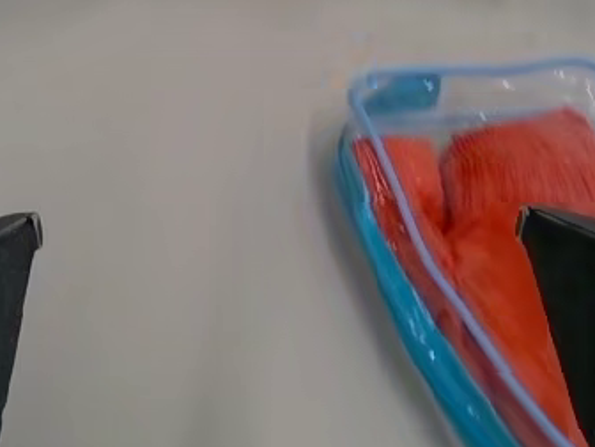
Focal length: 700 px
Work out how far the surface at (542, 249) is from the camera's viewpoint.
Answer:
100 millimetres
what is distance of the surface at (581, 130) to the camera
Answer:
355 millimetres
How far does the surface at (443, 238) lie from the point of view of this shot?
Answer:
284 millimetres
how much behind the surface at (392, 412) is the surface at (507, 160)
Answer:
63 millimetres
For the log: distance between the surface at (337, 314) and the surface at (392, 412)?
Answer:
43 millimetres
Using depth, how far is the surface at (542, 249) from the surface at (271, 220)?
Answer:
211 millimetres
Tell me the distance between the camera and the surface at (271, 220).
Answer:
306 millimetres
